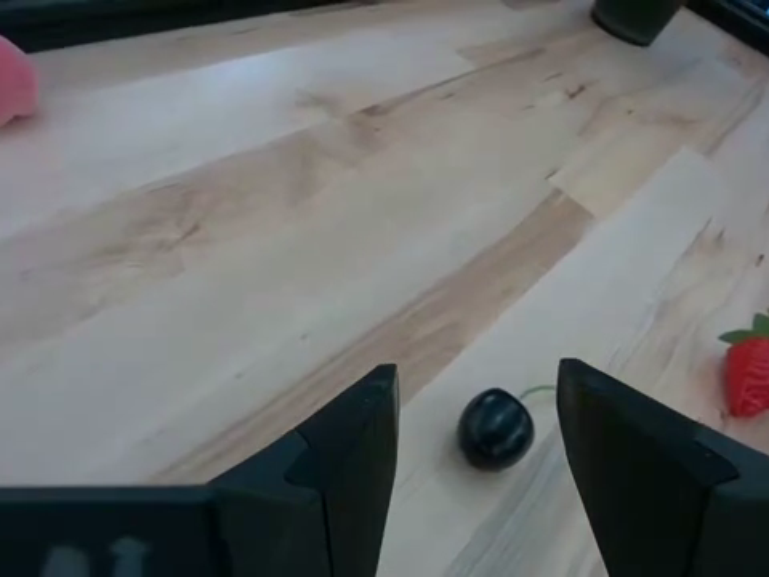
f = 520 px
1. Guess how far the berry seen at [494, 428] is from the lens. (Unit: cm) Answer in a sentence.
Measured from the camera, the berry seen at [494, 428] is 16.6 cm away.
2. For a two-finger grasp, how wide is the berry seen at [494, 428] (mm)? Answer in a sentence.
To fit around the berry seen at [494, 428], the fingers should spread 25 mm.
